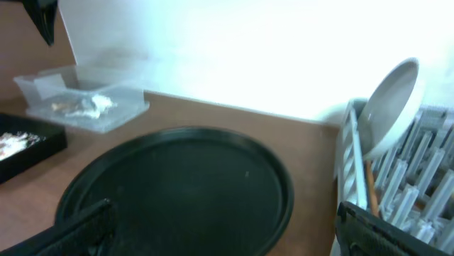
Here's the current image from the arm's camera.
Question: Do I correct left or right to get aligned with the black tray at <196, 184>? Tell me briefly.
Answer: Confirmed: left.

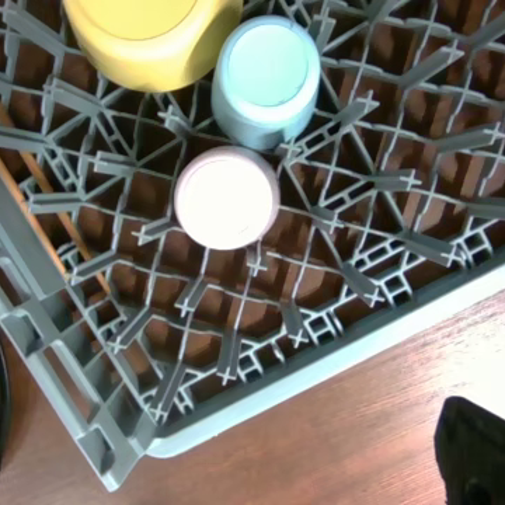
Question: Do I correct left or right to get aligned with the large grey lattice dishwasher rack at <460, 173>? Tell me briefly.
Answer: Confirmed: right.

